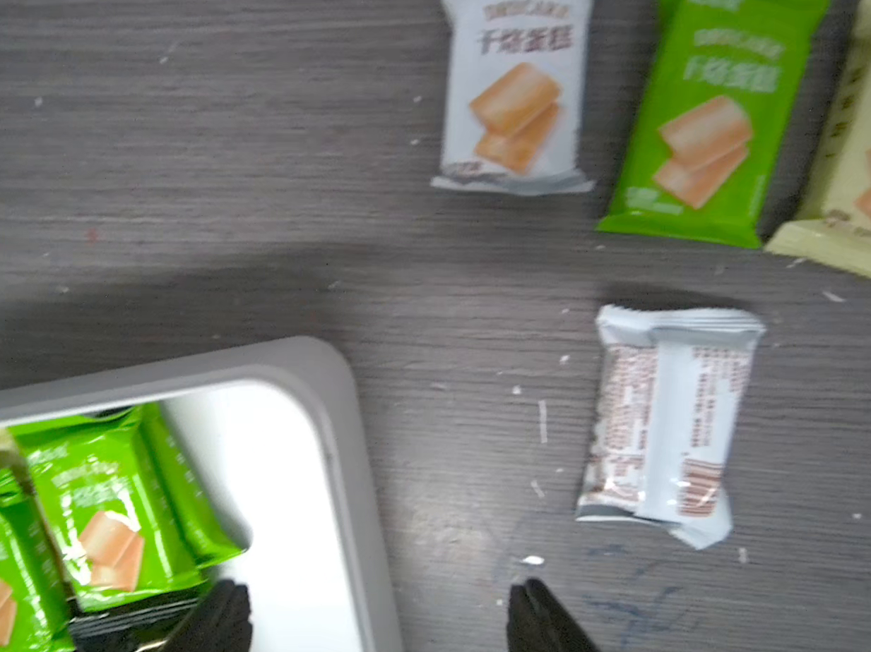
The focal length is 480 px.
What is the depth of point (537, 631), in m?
0.075
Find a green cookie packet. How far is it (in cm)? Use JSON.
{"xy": [89, 461], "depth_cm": 17.5}
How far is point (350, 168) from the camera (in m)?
0.183
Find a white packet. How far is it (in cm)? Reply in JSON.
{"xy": [677, 355], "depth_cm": 16.6}
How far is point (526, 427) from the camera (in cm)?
19.0
